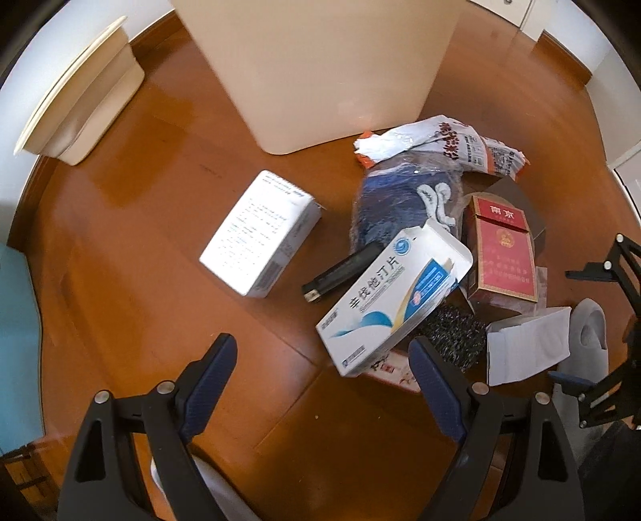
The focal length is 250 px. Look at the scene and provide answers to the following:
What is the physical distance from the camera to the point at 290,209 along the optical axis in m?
0.16

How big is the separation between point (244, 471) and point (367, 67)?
377mm

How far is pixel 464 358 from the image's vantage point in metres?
0.17

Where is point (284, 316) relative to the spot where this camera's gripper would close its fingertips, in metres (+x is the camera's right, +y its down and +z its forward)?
(-0.030, 0.003, 0.068)

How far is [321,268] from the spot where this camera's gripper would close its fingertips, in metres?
0.08

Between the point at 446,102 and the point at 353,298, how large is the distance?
283mm

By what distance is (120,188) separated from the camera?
0.24m

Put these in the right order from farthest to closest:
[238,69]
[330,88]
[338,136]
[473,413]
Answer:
1. [338,136]
2. [330,88]
3. [238,69]
4. [473,413]

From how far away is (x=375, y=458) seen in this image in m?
0.18

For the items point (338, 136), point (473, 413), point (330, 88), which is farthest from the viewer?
point (338, 136)

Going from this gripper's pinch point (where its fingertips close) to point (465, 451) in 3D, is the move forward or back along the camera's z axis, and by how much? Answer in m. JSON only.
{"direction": "back", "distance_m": 0.086}

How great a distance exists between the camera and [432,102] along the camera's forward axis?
230 mm

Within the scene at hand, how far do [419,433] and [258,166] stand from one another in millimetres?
302

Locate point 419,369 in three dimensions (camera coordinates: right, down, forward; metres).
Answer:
(0.044, 0.045, 0.098)

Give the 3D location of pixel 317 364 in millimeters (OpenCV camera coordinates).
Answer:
(-3, 79, 193)

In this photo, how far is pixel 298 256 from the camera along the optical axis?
0.674 ft

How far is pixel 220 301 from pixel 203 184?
4.80 inches

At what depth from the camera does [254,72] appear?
0.389ft

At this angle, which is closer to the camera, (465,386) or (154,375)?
(465,386)

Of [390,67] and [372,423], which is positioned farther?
[372,423]

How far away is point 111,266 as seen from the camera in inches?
8.63

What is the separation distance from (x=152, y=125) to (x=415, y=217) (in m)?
0.37

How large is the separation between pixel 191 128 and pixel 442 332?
354mm

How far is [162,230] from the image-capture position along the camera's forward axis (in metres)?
0.22

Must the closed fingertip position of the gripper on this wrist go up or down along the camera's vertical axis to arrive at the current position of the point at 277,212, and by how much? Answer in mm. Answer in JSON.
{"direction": "up", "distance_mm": 73}

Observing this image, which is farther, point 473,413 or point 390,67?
point 390,67

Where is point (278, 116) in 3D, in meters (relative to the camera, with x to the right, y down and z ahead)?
(-0.035, -0.126, 0.170)
